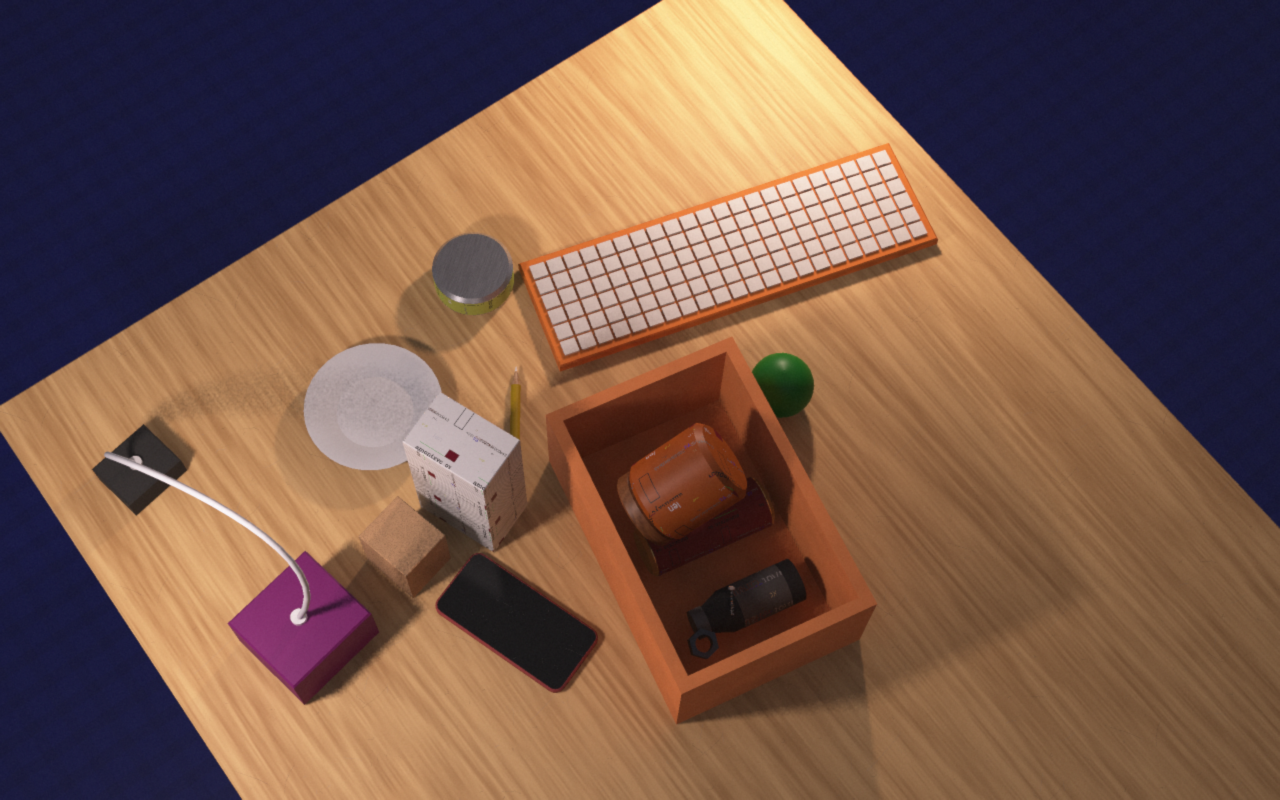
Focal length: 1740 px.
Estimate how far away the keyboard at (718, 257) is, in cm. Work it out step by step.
True size ≈ 43.1 cm
Edges: (539, 317), (913, 193)
Size in pixels = √((913 − 539)² + (317 − 193)²) = 394 px
Depth = focal length × true size ÷ size in pixels = 1740 × 43.1 ÷ 394 = 190.3 cm
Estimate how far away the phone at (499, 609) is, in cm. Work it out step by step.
True size ≈ 15.1 cm
Edges: (454, 578), (579, 665)
Size in pixels = √((579 − 454)² + (665 − 578)²) = 152 px
Depth = focal length × true size ÷ size in pixels = 1740 × 15.1 ÷ 152 = 172.9 cm
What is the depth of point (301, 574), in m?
1.520
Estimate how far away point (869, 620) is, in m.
1.715
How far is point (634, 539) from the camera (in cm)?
172.3
